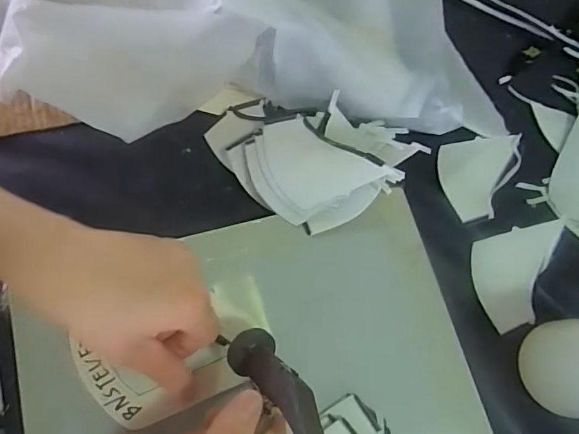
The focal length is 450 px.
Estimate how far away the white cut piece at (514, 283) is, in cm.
33.9
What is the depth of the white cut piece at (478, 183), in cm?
36.4
